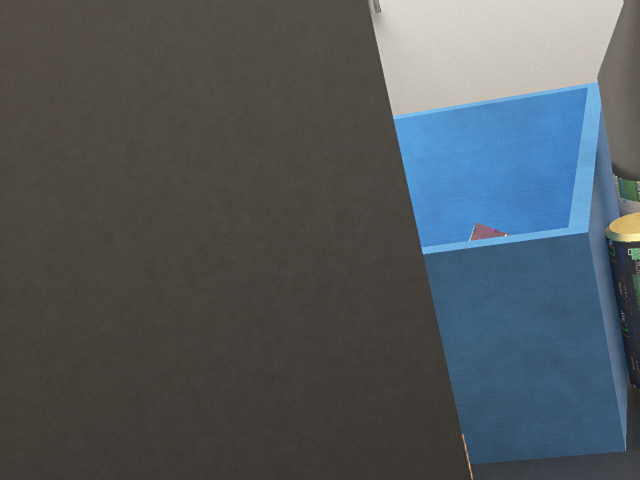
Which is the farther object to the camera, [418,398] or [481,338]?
[481,338]

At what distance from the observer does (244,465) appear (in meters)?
0.555

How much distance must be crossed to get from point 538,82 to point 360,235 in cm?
146.8

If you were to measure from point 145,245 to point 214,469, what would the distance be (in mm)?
102

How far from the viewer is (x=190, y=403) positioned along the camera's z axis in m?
0.534

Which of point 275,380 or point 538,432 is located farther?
point 538,432

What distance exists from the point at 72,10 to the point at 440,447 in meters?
0.280

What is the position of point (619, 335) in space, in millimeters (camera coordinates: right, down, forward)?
(234, 75, 1026)

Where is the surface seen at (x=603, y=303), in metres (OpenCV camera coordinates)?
(0.200, 0.045, 0.928)

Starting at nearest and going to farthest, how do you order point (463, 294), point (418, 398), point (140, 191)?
point (140, 191) → point (418, 398) → point (463, 294)

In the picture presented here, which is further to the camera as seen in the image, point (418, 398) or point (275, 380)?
point (418, 398)

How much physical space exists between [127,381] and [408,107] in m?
1.561

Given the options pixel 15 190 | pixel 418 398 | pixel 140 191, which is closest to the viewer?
pixel 15 190

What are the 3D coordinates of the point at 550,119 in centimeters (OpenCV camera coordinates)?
(22.1, -11.6, 126.0)

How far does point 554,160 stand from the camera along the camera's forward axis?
4.180ft

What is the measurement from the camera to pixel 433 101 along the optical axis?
203.7 cm

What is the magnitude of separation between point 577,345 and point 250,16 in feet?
1.540

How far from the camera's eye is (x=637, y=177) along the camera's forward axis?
1.004 meters

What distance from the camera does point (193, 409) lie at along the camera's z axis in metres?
0.535

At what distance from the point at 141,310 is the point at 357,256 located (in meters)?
0.113

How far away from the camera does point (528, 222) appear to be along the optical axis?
1303mm

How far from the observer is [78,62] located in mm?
485

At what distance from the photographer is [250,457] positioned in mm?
557
